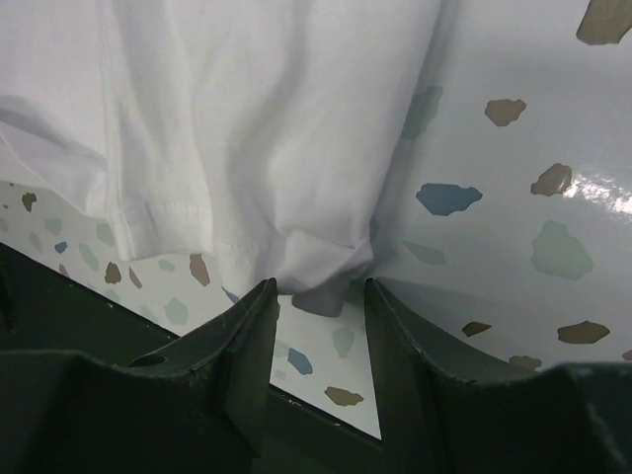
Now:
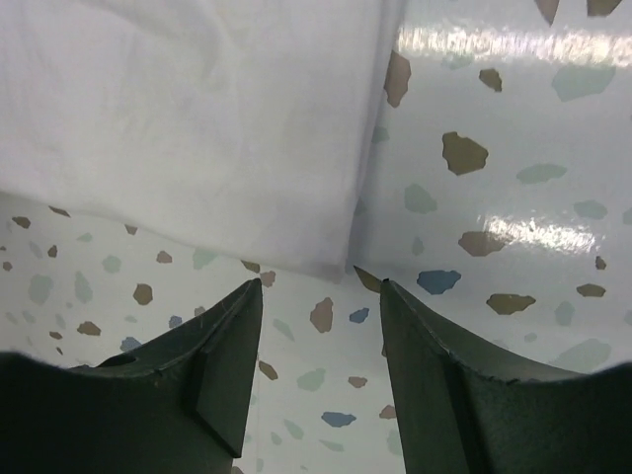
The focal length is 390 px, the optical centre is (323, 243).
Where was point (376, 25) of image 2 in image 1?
out of view
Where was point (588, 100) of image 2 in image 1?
out of view
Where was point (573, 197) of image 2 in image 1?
out of view
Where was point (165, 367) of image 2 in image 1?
on the gripper
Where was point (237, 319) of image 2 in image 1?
on the gripper
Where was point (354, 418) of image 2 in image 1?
[478, 195]
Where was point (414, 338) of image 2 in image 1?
on the gripper
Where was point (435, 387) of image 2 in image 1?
on the gripper
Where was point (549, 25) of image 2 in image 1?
out of view
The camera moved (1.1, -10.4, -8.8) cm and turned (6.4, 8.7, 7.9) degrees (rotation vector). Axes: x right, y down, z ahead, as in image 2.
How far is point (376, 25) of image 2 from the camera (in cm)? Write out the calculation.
In image 1: out of view, so can't triangulate
Depth by eye: about 14.6 cm
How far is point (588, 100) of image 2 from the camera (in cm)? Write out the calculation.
In image 1: out of view, so can't triangulate
Depth by eye: about 13.7 cm
